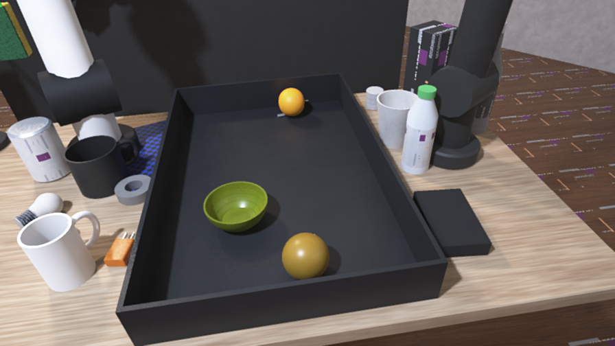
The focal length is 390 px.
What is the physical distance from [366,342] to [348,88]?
1011 millimetres

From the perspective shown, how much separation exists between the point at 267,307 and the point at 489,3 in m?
0.54

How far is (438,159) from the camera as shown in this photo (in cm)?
75.1

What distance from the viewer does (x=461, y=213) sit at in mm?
622

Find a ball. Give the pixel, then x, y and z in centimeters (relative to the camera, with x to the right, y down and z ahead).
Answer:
[305, 256], at (-0.2, 11.1, 51.8)

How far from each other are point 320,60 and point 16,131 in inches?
35.56

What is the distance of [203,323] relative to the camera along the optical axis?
483 millimetres

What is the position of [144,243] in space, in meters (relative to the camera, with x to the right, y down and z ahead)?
(-0.231, 0.100, 0.553)

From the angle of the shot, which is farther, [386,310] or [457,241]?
[457,241]

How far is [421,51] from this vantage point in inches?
33.43

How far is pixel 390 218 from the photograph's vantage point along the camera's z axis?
2.138 ft

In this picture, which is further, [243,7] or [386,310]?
[243,7]

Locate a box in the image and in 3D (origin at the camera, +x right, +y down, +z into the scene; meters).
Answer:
(452, 222), at (0.226, 0.077, 0.607)

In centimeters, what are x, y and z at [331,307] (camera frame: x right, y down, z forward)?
(3.2, 17.4, 50.5)

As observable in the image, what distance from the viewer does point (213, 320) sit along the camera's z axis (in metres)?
0.48

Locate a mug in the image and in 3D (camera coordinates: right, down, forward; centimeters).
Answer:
(101, 169), at (-36.6, -0.5, 69.3)

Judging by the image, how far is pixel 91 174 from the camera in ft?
2.26

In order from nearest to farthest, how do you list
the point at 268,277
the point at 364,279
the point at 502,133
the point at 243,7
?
the point at 364,279
the point at 268,277
the point at 243,7
the point at 502,133

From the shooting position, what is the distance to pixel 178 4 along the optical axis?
116.6cm

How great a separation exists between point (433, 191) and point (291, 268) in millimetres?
293
